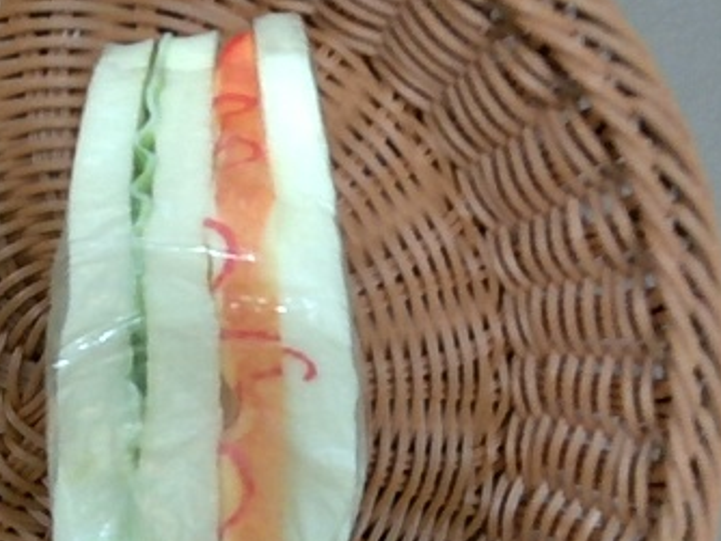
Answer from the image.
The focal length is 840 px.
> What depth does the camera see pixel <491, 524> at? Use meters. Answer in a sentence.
The estimated depth of pixel <491, 524> from the camera is 0.234 m.
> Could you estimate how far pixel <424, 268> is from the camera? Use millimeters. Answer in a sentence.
The depth of pixel <424, 268> is 222 mm.
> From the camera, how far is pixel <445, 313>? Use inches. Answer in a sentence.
In camera coordinates, pixel <445, 313> has a depth of 8.9 in.
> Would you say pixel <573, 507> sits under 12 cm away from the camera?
no
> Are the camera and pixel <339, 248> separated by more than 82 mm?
yes
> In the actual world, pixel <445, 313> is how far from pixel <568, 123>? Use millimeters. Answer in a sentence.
The real-world distance between pixel <445, 313> and pixel <568, 123> is approximately 62 mm.
